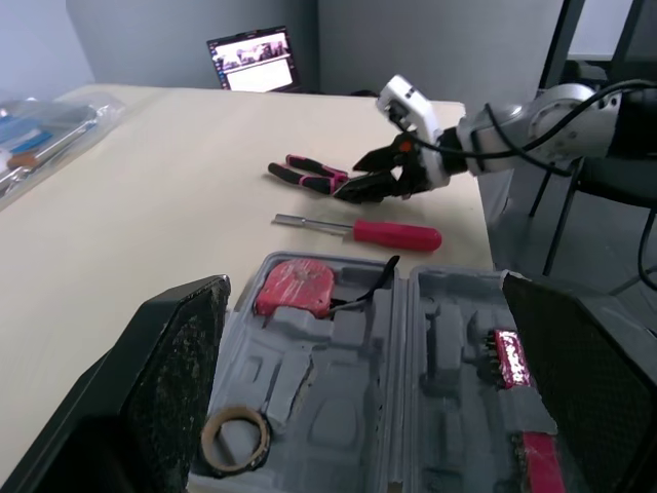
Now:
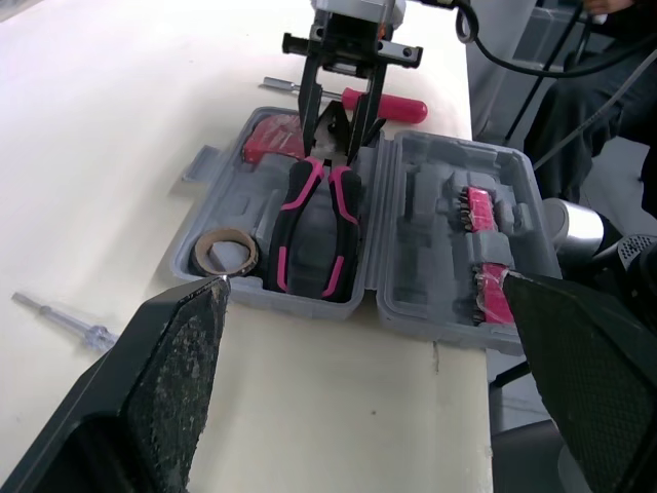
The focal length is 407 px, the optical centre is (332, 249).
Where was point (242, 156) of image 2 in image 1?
[254, 311]
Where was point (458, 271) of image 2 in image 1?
[495, 441]
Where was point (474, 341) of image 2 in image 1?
out of view
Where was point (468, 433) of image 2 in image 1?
out of view
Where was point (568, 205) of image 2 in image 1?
hidden
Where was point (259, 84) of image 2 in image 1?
[271, 221]
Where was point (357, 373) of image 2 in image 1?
out of view
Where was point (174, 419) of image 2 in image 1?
on the gripper
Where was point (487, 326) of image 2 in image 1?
out of view
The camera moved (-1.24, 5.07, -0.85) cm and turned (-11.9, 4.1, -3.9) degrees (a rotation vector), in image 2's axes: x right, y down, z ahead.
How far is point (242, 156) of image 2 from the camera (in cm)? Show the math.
Match in image 1: (254, 311)
Lens distortion: small
With the camera's turn undone = (254, 311) rotated by (11.9, -4.1, 3.9) degrees = (223, 220)
Parallax in y = 220 - 156 = 64 px
Pixels from centre = 220 - 249 = -29 px
Depth = (focal length · move down - pixels from centre · move ahead) / parallax = (407 · 5.07 - (-29) · (-0.85)) / 64 = (2063.49 - 24.65) / 64 = 2038.84 / 64 = 31.9 cm
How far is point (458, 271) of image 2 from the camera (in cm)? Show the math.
Match in image 1: (495, 441)
Lens distortion: small
With the camera's turn undone = (495, 441) rotated by (11.9, -4.1, 3.9) degrees = (442, 351)
Parallax in y = 351 - 271 = 80 px
Pixels from centre = 351 - 249 = 102 px
Depth = (focal length · move down - pixels from centre · move ahead) / parallax = (407 · 5.07 - 102 · (-0.85)) / 80 = (2063.49 - (-86.7)) / 80 = 2150.19 / 80 = 26.9 cm
